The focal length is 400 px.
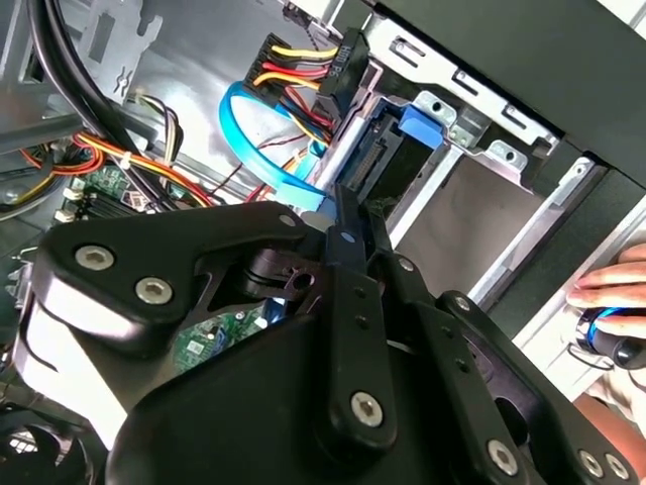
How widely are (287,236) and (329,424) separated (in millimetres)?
56

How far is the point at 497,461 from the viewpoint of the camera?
0.203ft

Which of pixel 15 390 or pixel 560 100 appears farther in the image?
pixel 15 390

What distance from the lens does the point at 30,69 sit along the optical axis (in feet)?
0.648

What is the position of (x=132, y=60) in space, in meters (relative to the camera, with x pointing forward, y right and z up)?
(0.231, -0.110, 0.105)

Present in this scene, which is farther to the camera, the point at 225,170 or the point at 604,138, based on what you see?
the point at 225,170

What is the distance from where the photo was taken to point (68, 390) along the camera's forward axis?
7.2cm

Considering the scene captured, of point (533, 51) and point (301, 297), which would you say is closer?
point (301, 297)

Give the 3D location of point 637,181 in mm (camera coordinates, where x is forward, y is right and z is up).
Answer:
(145, 115, 22)

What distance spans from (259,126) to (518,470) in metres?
0.282

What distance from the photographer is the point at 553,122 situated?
0.137m

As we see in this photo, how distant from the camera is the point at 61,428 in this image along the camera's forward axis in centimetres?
32.6

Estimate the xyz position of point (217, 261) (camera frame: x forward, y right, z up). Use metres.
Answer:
(0.092, -0.024, -0.005)

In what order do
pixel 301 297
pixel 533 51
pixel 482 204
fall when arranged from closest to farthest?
pixel 301 297 < pixel 533 51 < pixel 482 204

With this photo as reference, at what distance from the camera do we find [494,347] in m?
0.101

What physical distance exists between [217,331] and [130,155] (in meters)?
0.192

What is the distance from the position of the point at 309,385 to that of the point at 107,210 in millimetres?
289

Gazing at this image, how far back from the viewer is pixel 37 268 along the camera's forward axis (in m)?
0.068

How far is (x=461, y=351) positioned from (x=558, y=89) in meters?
0.100

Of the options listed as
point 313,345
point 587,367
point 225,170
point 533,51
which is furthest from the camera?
point 587,367

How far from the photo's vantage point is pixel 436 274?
0.830ft

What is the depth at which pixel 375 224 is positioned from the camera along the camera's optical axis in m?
0.143
